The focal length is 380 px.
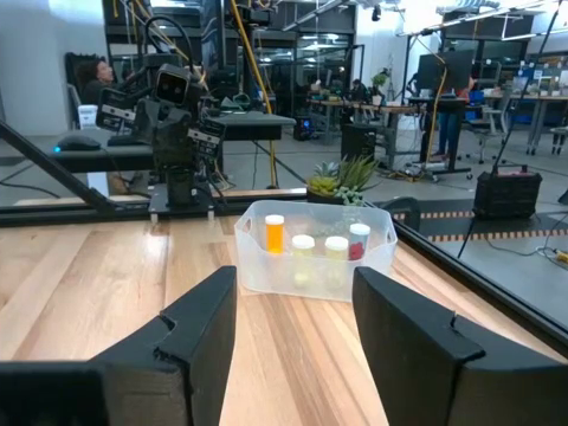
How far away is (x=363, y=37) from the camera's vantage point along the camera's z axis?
17.183 ft

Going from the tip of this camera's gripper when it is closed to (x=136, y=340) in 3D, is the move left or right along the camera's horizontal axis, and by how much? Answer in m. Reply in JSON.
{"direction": "left", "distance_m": 0.029}

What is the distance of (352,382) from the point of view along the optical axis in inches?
13.76

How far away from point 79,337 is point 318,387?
24.8 cm

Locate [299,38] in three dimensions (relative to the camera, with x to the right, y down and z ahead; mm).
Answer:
(210, -2361, 5240)

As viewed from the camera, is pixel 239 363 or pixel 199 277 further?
pixel 199 277

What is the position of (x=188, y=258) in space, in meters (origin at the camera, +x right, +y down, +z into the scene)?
(-0.144, 0.069, 0.575)

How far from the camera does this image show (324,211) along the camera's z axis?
1.900ft

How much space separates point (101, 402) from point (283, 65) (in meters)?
5.699

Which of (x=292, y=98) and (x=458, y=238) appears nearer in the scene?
(x=458, y=238)

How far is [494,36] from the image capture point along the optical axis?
4.805 metres

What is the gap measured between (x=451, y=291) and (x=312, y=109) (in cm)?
536.5

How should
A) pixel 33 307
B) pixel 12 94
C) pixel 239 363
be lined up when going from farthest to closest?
1. pixel 12 94
2. pixel 33 307
3. pixel 239 363

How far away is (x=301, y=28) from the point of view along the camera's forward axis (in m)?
5.213

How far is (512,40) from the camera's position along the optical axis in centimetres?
480.5

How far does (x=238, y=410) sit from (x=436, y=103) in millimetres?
4563

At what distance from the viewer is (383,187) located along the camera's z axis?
13.936ft

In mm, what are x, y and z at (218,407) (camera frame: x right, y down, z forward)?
(-14, 42, 82)

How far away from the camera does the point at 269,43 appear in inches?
205.86

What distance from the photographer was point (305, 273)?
465 mm

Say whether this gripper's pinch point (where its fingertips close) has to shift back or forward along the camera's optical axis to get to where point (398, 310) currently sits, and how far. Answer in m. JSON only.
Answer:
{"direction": "back", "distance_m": 0.029}

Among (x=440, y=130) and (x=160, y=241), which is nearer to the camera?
(x=160, y=241)

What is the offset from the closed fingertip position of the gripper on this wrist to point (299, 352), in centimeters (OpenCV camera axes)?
(1.1, 11.9, 27.6)

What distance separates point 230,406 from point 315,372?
86 mm

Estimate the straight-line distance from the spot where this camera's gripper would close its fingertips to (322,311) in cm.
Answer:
35.8

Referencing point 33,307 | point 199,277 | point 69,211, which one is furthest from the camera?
point 69,211

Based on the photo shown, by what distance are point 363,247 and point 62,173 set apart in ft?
1.744
